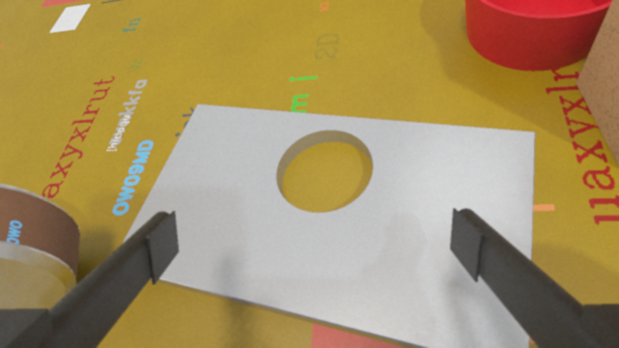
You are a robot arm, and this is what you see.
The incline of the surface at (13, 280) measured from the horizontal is 90 degrees.
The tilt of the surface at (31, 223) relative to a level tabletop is 73 degrees.
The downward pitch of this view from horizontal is 55 degrees.
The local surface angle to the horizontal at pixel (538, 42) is 83 degrees.
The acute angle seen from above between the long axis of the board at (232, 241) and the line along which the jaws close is 17 degrees.
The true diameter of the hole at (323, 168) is 0.05m.
